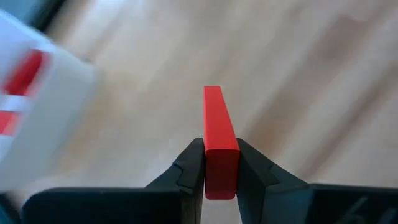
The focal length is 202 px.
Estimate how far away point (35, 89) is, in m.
0.206
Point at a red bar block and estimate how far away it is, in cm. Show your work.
Location: (218, 137)
Opposite edges: (203, 143), (237, 141)
Size in pixels = sqrt((237 - 203)^2 + (143 - 141)^2) = 34 px
Actual size: about 1.5 cm
Distance = focal length * actual size / size in pixels = 202 * 1.5 / 34 = 8.9 cm
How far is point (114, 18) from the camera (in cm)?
27.8
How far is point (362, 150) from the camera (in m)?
0.205
